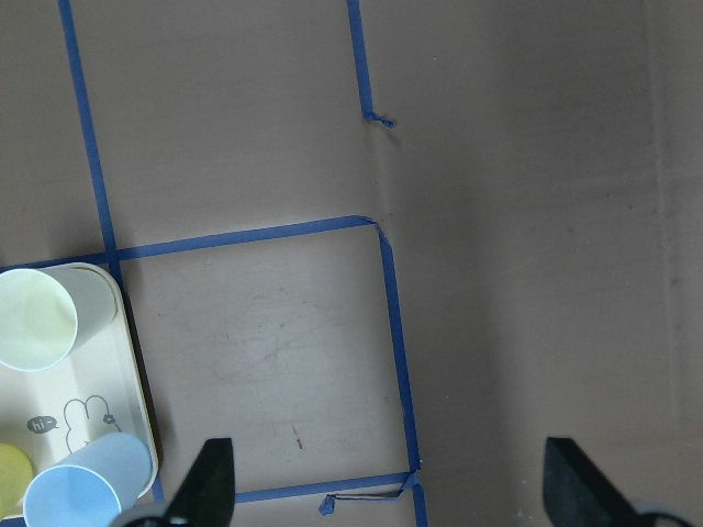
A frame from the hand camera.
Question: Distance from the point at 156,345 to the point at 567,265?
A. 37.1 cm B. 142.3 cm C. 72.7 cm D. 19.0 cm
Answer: A.

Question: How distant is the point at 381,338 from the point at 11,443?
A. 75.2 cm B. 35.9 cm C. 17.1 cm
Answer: B.

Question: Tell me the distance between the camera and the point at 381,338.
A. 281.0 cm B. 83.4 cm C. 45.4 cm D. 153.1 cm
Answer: C.

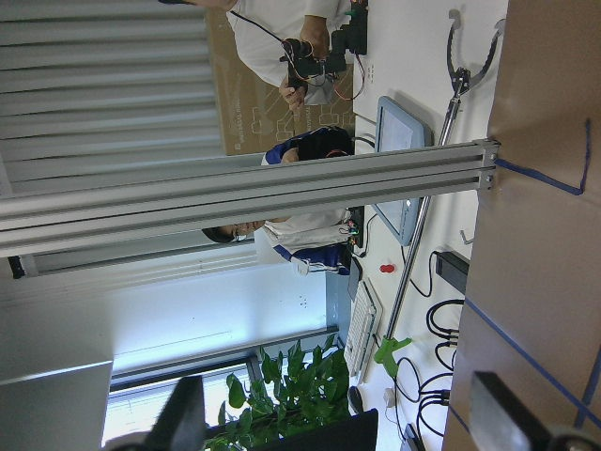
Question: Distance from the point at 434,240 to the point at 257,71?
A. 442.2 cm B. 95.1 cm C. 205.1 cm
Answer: B.

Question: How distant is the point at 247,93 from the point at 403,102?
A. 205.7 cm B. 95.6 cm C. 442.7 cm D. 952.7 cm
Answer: A.

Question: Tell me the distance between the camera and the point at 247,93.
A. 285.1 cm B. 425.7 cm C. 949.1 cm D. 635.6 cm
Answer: A.

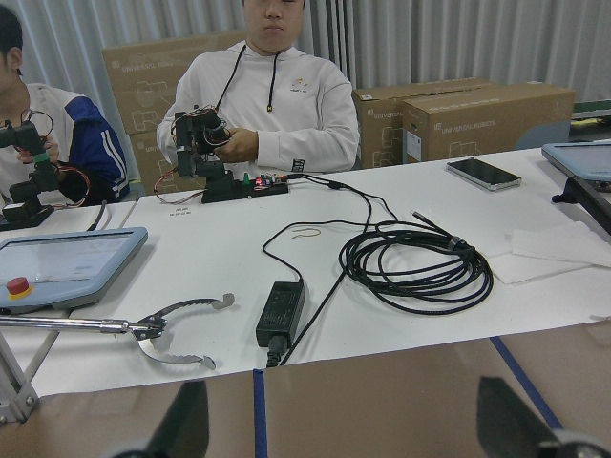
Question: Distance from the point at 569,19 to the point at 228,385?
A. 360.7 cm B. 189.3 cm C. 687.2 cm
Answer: A.

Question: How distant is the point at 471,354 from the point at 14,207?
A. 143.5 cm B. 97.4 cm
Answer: B.

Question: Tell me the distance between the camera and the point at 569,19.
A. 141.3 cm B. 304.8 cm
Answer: B.

